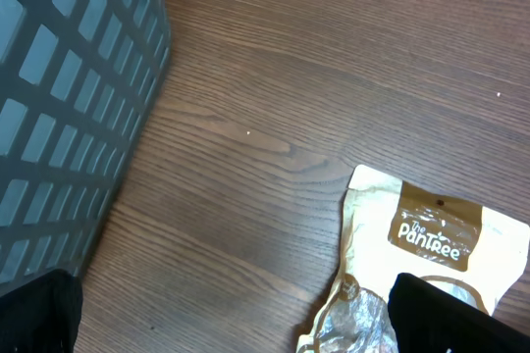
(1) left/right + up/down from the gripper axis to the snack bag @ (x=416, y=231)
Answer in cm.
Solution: 16.4 right, 9.1 down
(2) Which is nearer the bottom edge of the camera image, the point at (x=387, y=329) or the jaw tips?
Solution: the point at (x=387, y=329)
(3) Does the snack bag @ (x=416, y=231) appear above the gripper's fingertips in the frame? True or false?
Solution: true
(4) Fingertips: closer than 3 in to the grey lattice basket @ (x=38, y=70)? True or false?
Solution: false
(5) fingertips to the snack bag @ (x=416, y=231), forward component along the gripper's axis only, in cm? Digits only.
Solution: 15.5
